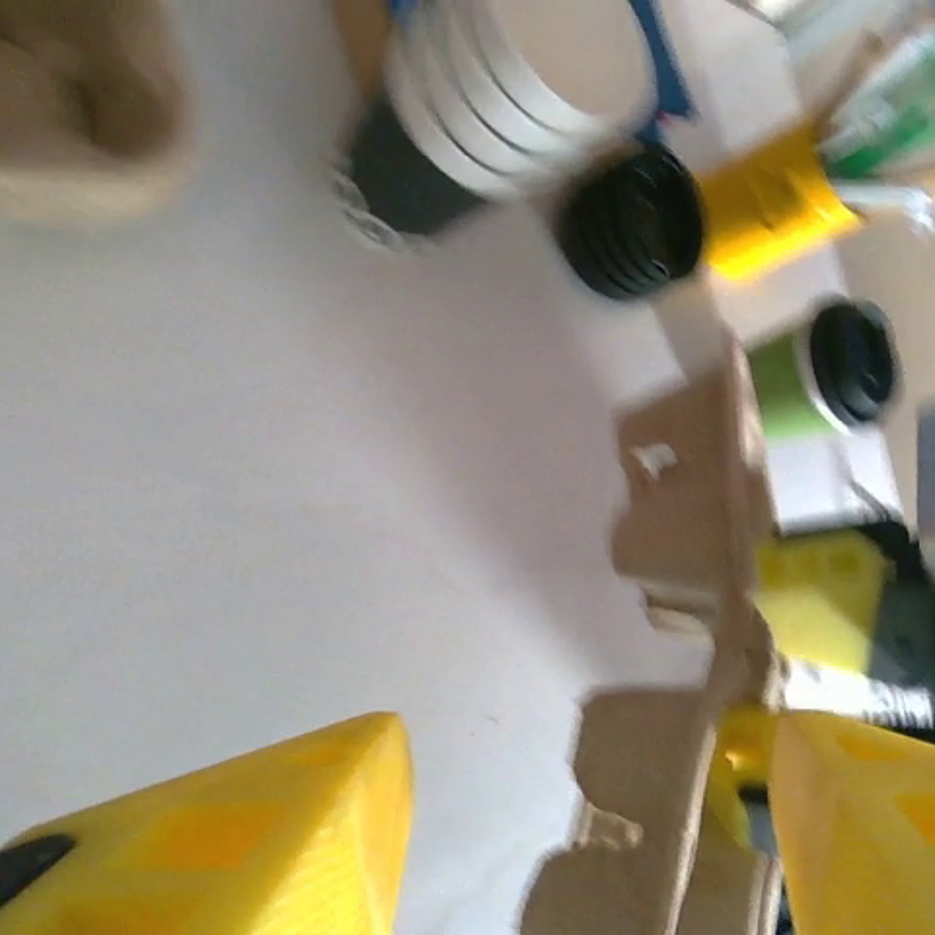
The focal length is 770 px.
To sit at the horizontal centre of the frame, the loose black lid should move left.
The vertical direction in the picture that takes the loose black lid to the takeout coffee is down.
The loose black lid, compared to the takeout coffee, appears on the left side in the image.
